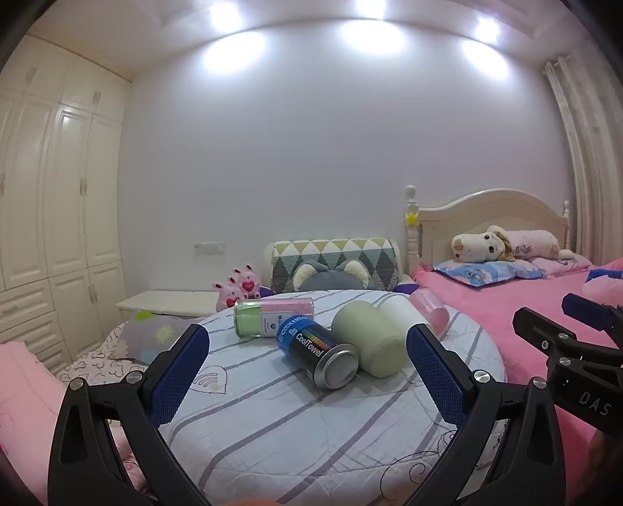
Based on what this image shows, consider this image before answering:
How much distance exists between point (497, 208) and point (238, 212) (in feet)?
5.66

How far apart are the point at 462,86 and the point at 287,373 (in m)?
1.98

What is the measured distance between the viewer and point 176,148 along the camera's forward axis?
1420mm

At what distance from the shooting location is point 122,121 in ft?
4.67

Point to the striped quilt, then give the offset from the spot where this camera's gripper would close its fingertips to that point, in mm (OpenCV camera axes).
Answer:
(273, 420), offset (-33, 131, 69)

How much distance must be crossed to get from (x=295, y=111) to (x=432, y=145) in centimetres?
88.2

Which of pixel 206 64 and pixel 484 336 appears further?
pixel 206 64

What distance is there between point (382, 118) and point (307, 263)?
996 millimetres

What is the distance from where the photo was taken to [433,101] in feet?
3.87

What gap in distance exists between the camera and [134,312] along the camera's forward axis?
1232 mm

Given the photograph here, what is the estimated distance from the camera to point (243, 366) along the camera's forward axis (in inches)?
11.93

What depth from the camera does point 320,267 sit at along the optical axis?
1.16 metres

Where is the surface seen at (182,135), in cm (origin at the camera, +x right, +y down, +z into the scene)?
(-88.4, -86.4, 139.8)

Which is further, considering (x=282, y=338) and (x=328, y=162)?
(x=328, y=162)

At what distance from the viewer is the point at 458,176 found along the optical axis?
4.103 ft

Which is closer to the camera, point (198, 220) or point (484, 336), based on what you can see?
point (484, 336)

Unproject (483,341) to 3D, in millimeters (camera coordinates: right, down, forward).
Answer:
(280, 136, 286)

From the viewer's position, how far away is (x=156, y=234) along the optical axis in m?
1.55
